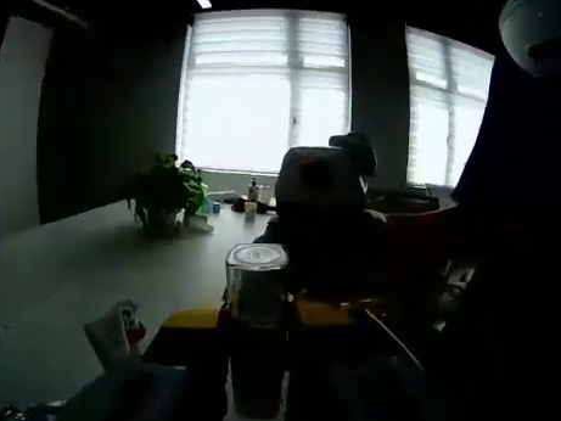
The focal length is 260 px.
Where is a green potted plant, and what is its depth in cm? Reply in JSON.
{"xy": [168, 191], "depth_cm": 104.2}
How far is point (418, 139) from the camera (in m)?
2.26
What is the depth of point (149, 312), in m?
0.52
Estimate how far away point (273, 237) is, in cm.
21.0
